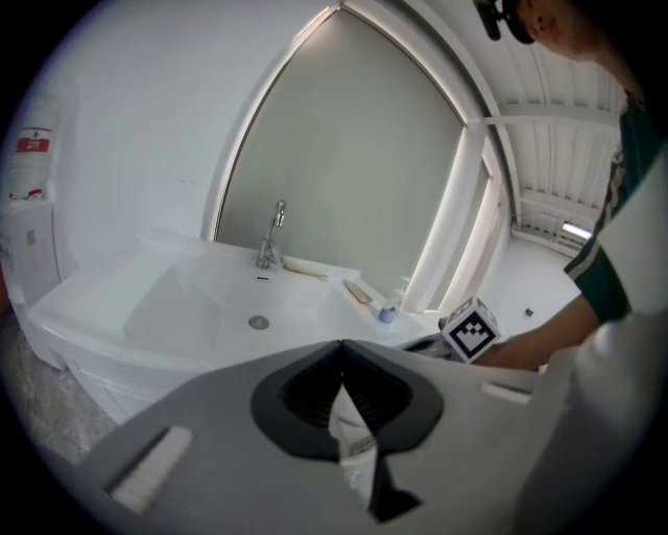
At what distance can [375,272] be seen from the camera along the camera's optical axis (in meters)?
1.150

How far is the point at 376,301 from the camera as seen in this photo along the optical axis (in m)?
0.664

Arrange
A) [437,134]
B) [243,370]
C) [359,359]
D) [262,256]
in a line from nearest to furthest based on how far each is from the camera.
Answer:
[243,370]
[359,359]
[262,256]
[437,134]

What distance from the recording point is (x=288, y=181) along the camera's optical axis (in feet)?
2.217

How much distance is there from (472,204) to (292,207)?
214.0 cm

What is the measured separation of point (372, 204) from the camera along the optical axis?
924 mm

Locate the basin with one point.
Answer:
[189, 304]

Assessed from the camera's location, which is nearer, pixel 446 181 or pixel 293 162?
pixel 293 162

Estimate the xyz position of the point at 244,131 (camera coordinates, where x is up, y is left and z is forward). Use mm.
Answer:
(597, 400, 507)

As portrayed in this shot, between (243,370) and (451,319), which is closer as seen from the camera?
(243,370)

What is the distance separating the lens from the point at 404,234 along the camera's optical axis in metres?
1.156

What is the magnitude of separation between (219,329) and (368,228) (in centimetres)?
91.9

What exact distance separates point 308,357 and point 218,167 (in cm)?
68.4

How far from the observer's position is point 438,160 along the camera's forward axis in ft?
3.436

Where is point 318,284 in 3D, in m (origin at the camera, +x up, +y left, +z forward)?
(-0.077, 0.071, 0.657)

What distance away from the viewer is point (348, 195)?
0.834 meters

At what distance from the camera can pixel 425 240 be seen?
1313 mm

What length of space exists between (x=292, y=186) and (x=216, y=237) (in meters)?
0.432
